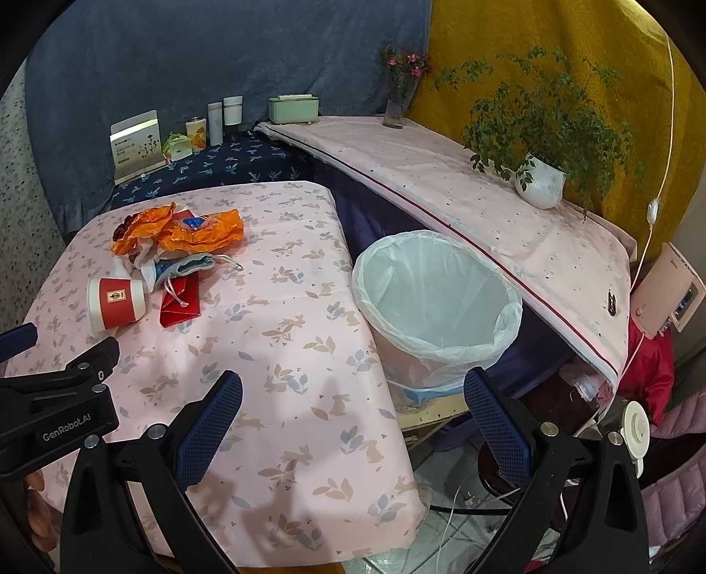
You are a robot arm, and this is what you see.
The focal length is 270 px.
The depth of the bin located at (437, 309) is 536 millimetres.
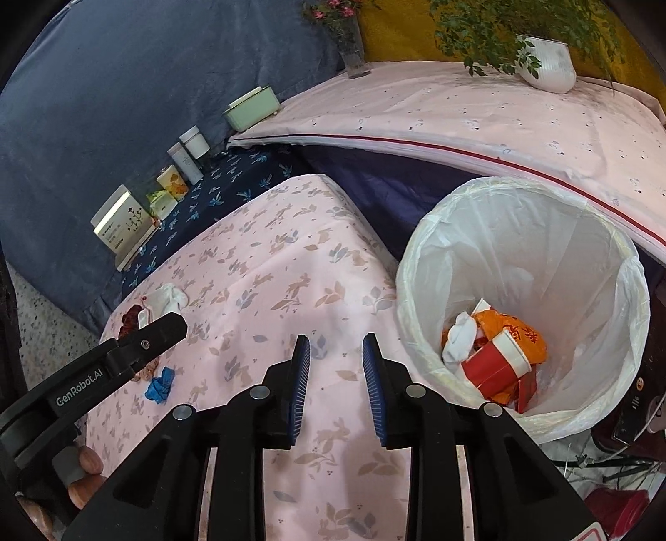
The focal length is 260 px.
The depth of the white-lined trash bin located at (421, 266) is 226 millimetres.
